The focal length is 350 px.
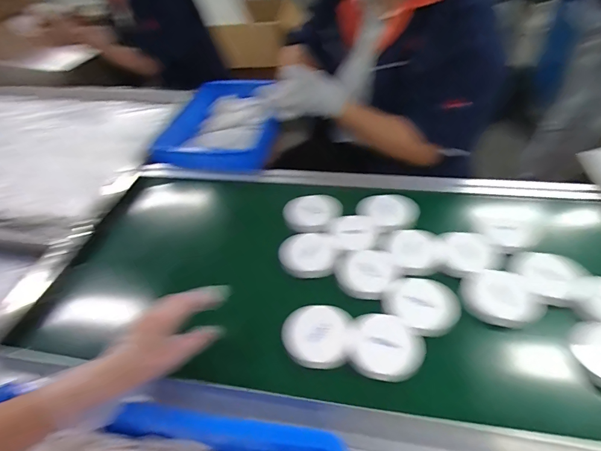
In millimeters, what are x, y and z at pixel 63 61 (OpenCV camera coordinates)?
(-909, -628, 1355)

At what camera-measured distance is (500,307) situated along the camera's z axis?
0.459 metres

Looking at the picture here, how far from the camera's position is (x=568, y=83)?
56.37 inches

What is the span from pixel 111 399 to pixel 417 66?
2.329 feet

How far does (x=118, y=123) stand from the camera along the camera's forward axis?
3.461ft

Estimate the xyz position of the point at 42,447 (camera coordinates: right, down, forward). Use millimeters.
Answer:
(-260, 223, 355)

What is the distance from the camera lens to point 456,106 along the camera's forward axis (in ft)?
2.112

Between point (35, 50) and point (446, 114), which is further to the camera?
point (35, 50)

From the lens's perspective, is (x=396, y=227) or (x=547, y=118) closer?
(x=396, y=227)

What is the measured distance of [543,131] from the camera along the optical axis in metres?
1.578

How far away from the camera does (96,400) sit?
0.350 m

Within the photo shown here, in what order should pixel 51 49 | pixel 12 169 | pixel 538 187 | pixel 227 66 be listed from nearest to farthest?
pixel 538 187
pixel 12 169
pixel 51 49
pixel 227 66

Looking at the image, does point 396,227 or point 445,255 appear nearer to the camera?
point 445,255

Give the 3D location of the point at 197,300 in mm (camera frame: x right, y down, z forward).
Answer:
(-124, 90, 426)

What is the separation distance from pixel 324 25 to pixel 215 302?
29.08 inches

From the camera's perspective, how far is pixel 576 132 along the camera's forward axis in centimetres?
153.7

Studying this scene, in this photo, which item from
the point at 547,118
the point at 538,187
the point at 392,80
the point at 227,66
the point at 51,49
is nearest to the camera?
the point at 538,187

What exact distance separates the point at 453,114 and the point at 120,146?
30.79 inches

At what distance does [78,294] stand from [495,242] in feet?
2.336

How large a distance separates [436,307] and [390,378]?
0.112m

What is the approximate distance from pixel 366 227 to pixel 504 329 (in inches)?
9.42

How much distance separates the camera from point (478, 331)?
1.536ft

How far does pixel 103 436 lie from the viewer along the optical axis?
0.377 meters
